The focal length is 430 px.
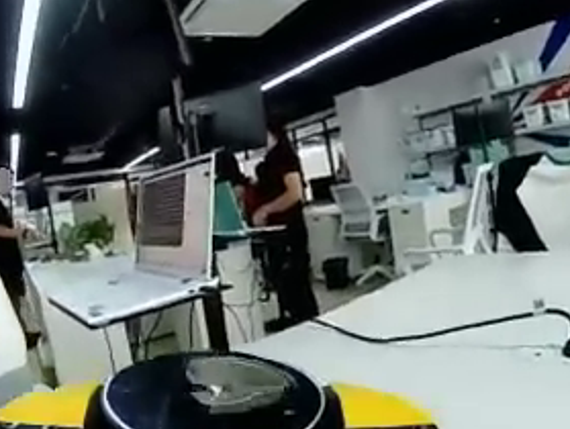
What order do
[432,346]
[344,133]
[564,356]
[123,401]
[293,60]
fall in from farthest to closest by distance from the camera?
[344,133]
[293,60]
[432,346]
[564,356]
[123,401]

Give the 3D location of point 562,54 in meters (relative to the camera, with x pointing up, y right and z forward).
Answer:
(1.830, 3.455, 4.162)

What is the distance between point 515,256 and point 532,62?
4637mm

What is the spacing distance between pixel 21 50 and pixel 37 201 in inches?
69.99

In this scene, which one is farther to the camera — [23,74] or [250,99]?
[23,74]

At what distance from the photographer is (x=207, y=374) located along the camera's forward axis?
10.6 centimetres

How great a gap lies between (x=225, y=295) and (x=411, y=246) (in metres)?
1.846

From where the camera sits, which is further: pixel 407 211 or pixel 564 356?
pixel 407 211

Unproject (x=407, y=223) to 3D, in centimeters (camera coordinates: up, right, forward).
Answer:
(-8.1, 101.8, 347.0)

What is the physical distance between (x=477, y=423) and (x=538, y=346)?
0.201 meters

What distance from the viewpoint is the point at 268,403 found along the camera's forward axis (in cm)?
9.7

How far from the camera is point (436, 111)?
5534 mm

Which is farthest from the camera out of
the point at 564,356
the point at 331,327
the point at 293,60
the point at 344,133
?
the point at 344,133

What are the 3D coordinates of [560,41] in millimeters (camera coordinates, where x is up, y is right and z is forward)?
(1988, 3462, 4159)

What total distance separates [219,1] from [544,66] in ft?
13.117

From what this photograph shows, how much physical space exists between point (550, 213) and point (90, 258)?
2.902m

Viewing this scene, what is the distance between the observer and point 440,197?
3571mm

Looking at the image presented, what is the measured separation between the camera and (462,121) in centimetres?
368.9

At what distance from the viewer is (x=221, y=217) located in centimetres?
204.0

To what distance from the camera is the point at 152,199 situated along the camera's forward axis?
99.5 centimetres

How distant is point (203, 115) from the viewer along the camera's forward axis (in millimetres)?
2136

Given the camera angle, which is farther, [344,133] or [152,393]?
[344,133]

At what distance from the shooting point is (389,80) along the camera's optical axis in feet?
20.036
